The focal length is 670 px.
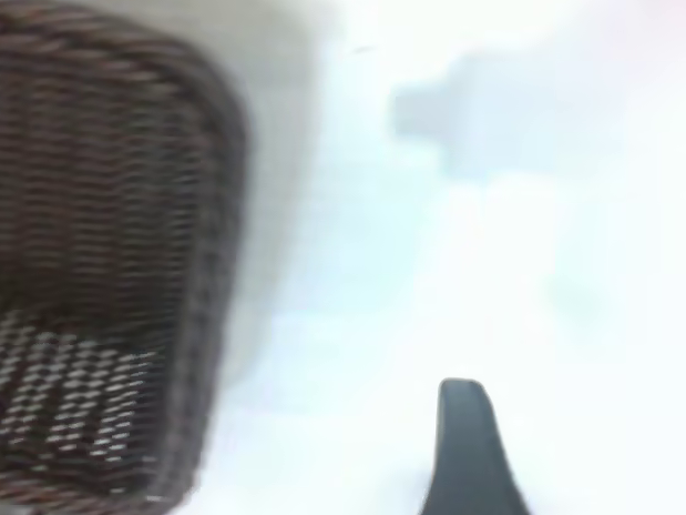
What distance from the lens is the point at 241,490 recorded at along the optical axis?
395mm

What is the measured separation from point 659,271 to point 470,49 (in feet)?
0.449

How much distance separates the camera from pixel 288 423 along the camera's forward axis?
1.225 ft

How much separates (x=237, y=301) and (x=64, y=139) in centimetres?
11.1

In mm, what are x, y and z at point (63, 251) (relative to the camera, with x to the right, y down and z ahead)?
(-134, -3, 325)

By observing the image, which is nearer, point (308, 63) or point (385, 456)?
point (308, 63)

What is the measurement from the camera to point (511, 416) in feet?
1.177

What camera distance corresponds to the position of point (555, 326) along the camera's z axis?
33.5 centimetres

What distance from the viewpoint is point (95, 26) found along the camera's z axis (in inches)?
7.48

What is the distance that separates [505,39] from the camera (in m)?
0.281

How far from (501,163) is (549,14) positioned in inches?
2.50

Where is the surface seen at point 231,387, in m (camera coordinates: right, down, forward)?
(-0.061, 0.071, 0.367)

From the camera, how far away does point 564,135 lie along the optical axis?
29.6 cm

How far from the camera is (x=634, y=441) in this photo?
0.359 m

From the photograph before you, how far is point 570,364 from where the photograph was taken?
0.343m

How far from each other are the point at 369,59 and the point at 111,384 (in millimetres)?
188

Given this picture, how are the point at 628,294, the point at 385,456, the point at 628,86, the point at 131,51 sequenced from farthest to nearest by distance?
the point at 385,456, the point at 628,294, the point at 628,86, the point at 131,51

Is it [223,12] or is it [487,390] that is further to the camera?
[487,390]

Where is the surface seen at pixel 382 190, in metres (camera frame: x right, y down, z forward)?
(0.019, -0.031, 0.314)

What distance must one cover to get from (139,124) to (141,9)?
0.049m

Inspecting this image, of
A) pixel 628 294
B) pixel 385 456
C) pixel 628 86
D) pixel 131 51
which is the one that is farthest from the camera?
pixel 385 456

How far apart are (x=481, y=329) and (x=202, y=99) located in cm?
19.6
